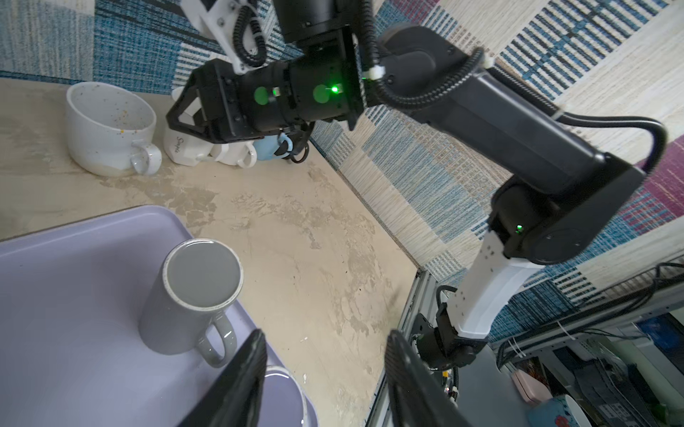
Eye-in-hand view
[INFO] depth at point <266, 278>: 0.413 m
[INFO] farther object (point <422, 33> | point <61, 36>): Point <61, 36>
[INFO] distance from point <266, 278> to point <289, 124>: 0.267 m
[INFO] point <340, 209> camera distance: 0.686 m
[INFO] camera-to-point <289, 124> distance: 0.241 m
